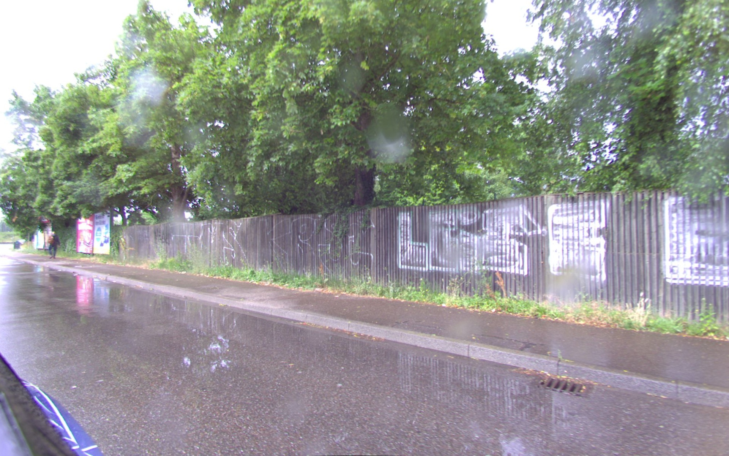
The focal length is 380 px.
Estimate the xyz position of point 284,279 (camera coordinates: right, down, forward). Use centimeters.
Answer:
(-205, 139, 1037)

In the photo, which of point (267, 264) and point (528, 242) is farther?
point (267, 264)

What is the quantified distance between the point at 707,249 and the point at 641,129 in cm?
188

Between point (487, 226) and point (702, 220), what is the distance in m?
3.09

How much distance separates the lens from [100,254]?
911 inches

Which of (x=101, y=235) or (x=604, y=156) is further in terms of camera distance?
(x=101, y=235)

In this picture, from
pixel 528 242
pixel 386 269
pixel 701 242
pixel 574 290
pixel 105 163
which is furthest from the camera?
pixel 105 163

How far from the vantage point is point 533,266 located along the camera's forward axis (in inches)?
267

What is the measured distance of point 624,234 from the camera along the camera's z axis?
19.5 ft

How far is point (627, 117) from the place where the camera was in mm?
5883

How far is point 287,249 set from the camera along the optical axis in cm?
1139

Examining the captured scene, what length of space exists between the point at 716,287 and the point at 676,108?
2545 millimetres

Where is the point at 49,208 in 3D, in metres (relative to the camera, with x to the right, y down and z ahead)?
(-17.88, -1.01, 21.87)

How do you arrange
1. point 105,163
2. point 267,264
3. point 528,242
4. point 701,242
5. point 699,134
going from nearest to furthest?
point 699,134 < point 701,242 < point 528,242 < point 267,264 < point 105,163

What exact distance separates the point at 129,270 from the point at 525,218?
16.2 meters

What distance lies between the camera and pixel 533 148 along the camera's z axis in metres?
6.80

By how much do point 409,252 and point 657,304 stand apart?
4.40m

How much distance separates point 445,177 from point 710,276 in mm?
4943

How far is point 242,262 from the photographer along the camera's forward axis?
12621 mm

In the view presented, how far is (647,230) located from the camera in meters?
5.76

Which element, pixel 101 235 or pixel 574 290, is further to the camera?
pixel 101 235

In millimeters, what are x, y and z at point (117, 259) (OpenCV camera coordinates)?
(-12266, 1617, 19252)

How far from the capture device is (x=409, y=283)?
27.6 ft
